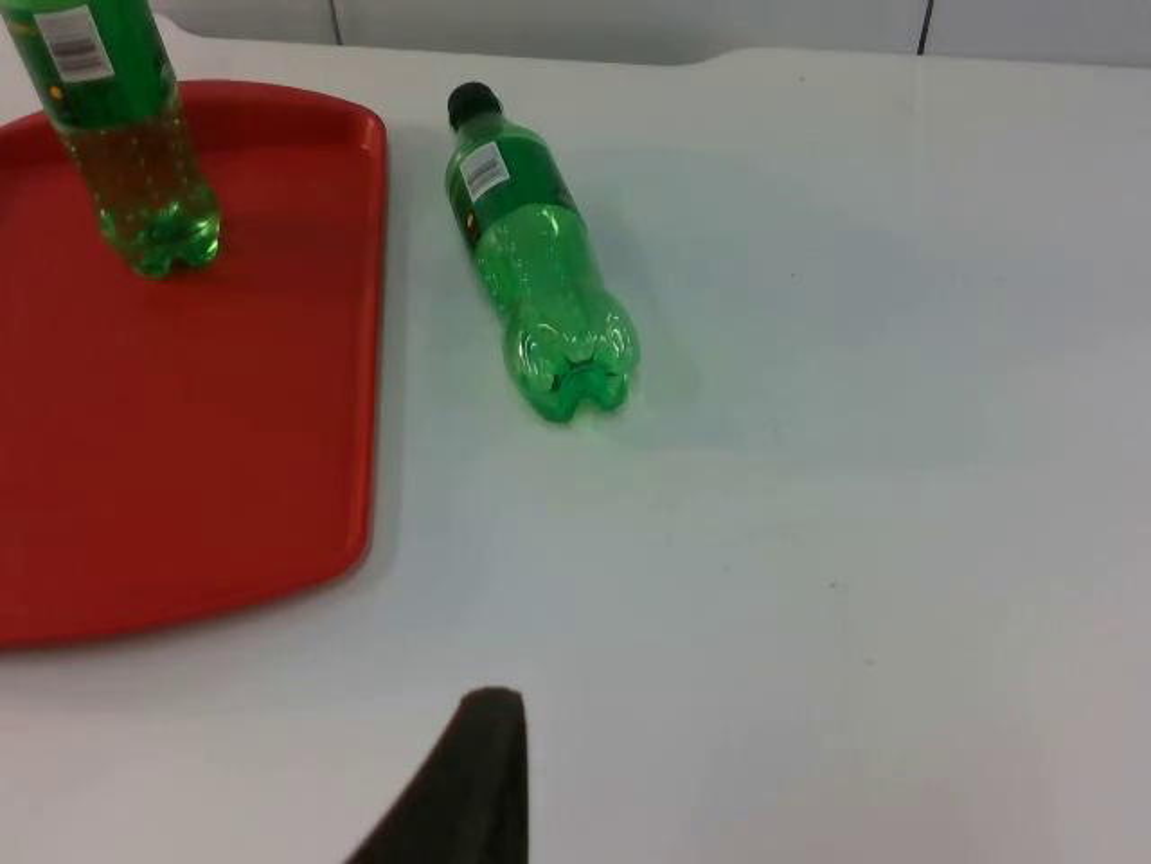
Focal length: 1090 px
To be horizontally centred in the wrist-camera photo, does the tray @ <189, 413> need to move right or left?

right

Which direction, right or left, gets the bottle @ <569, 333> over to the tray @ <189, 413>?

left

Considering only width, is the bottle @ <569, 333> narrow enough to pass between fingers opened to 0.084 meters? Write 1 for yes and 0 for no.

1

